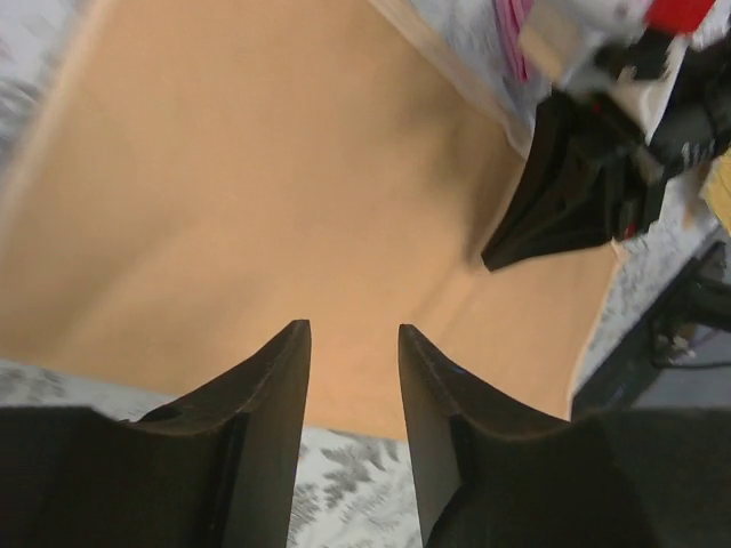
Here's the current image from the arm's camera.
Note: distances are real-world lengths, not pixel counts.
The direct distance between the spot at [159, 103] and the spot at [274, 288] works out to 4.2 inches.
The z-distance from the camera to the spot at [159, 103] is 7.7 inches.
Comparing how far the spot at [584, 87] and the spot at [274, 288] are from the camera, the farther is the spot at [274, 288].
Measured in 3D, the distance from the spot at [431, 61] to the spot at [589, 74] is 4.5 inches.
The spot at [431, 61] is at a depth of 10.8 inches.
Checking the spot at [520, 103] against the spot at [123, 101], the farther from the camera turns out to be the spot at [520, 103].
